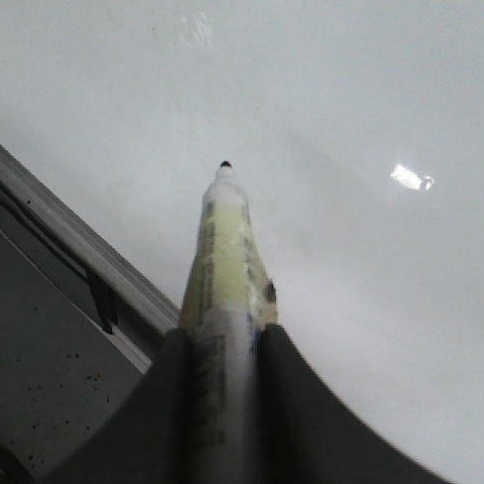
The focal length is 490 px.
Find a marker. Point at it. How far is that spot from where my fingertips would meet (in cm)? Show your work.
Where the fingertips would meet: at (228, 365), depth ≈ 11.7 cm
Marker: at (229, 297), depth ≈ 11.6 cm
Forward = object depth − fingertip depth = 11.6 − 11.7 = -0.1 cm
Right of the fingertips ≈ 0.0 cm
Down from the fingertips ≈ -1.6 cm
Total distance = √(forward² + right² + down²) = √((-0.1)² + 0.0² + (-1.6)²) = 1.6 cm
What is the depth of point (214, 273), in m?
0.123
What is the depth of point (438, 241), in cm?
22.3
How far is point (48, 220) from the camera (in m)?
0.316
